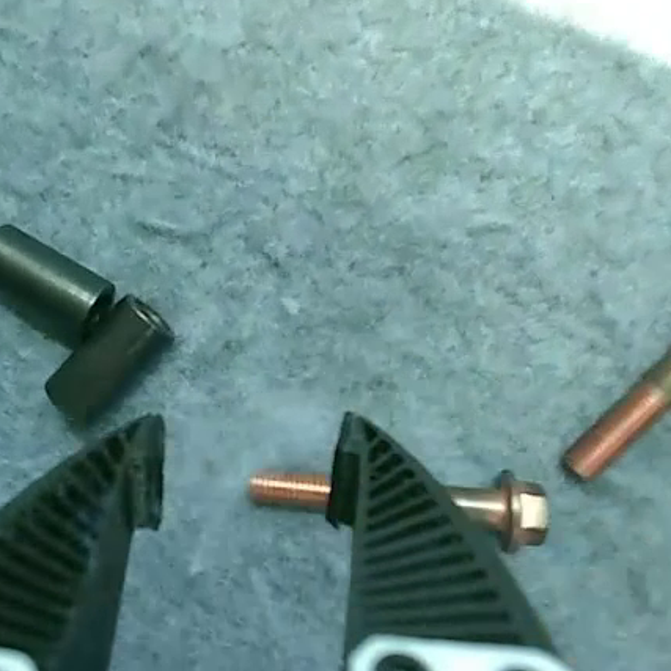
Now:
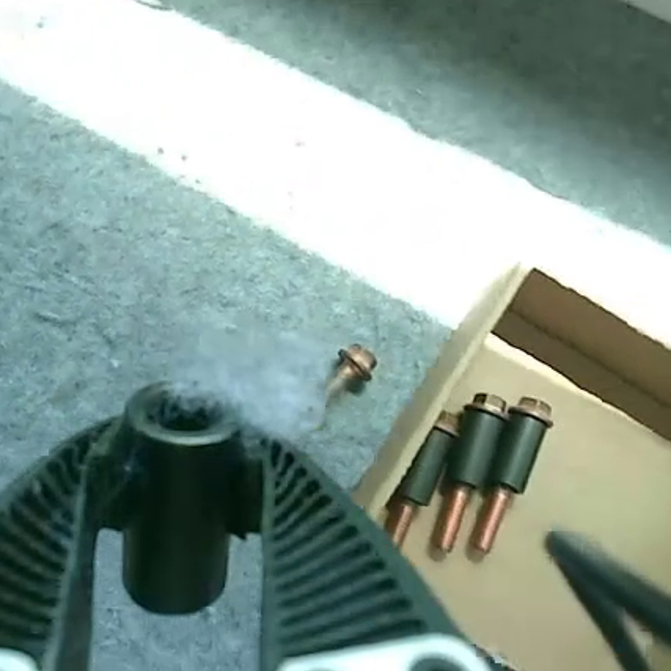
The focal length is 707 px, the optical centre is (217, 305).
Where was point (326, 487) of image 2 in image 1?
on the gripper
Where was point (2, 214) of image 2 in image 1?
[51, 40]
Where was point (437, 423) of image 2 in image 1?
out of view
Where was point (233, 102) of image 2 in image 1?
out of view
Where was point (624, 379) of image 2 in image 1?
out of view
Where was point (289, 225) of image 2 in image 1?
out of view
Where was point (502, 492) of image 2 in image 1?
out of view
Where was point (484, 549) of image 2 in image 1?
out of view
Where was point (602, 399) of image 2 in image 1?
out of view
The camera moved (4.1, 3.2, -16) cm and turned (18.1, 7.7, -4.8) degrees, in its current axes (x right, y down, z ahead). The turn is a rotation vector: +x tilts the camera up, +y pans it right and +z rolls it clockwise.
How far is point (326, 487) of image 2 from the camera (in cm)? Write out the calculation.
Match in image 1: it moves with the camera, so can't triangulate
Depth by eye ≈ 10.6 cm
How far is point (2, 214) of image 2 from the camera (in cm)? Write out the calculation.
Match in image 1: (51, 40)
Lens distortion: small
With the camera's turn undone = (51, 40) rotated by (-18.1, -7.7, 4.8) degrees = (-25, 253)
Disparity in y = 253 - 214 = 39 px
Pixels from centre = 253 - 305 = -52 px
Depth = (focal length × move down - pixels from centre × move ahead) / disparity = (707 × 3.2 - (-52) × (-16)) / 39 = (2262.4 - 832) / 39 = 1430.4 / 39 = 36.7 cm
